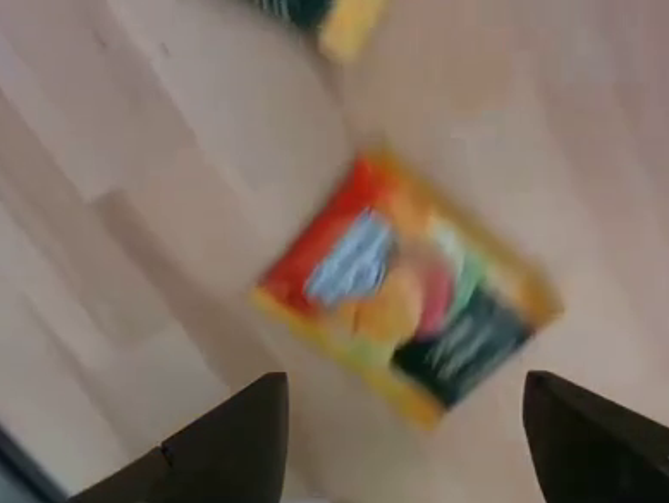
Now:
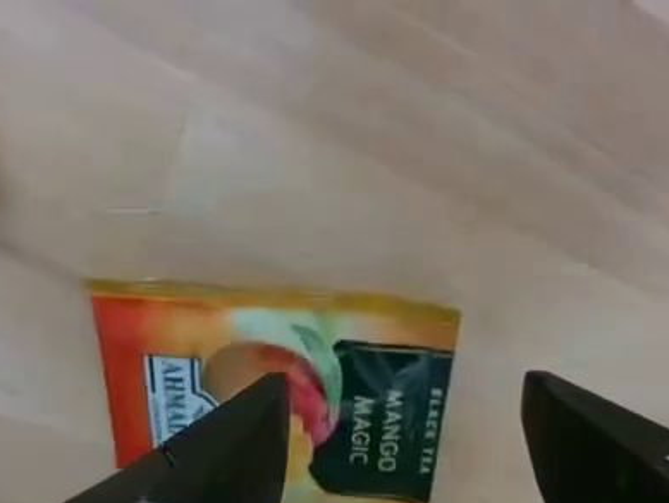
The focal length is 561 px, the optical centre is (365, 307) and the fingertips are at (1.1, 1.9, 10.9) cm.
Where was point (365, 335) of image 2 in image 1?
[501, 285]
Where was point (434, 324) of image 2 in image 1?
[540, 310]
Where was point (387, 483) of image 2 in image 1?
[436, 381]
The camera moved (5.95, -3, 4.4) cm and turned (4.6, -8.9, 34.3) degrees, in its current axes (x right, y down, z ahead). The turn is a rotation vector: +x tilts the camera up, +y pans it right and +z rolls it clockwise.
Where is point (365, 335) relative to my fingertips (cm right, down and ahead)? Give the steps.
In image 1: (501, 285)
Lens distortion: small
Without the rotation = (501, 285) rotated by (-4.6, 8.9, -34.3) degrees = (566, 226)
Parallax in x = 566 - 365 = 201 px
Pixels from centre = 566 - 365 = 201 px
Depth = (focal length * move right - pixels from centre * move ahead) / parallax = (561 * 5.95 - 201 * 4.4) / 201 = (3337.95 - 884.4) / 201 = 2453.55 / 201 = 12.2 cm
Right of the camera = (x - centre x) * depth / focal length = (365 - 365) * 12.2 / 561 = 0.0 cm
Down from the camera = (y - centre y) * depth / focal length = (335 - 307) * 12.2 / 561 = 0.6 cm
Offset = (right, down, depth) - fingertips = (0.0, 0.6, 12.2) - (1.1, 1.9, 10.9) = (-1.1, -1.3, 1.3) cm
Between the fingers? no
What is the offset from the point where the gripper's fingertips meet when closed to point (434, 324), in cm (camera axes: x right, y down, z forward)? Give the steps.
In image 1: (540, 310)
Lens distortion: small
Without the rotation = (540, 310) rotated by (-4.6, 8.9, -34.3) degrees = (617, 223)
Parallax in x = 617 - 434 = 183 px
Pixels from centre = 617 - 365 = 252 px
Depth = (focal length * move right - pixels from centre * move ahead) / parallax = (561 * 5.95 - 252 * 4.4) / 183 = (3337.95 - 1108.8) / 183 = 2229.15 / 183 = 12.2 cm
Right of the camera = (x - centre x) * depth / focal length = (434 - 365) * 12.2 / 561 = 1.5 cm
Down from the camera = (y - centre y) * depth / focal length = (324 - 307) * 12.2 / 561 = 0.4 cm
Offset = (right, down, depth) - fingertips = (1.5, 0.4, 12.2) - (1.1, 1.9, 10.9) = (0.4, -1.5, 1.3) cm
Between the fingers? no
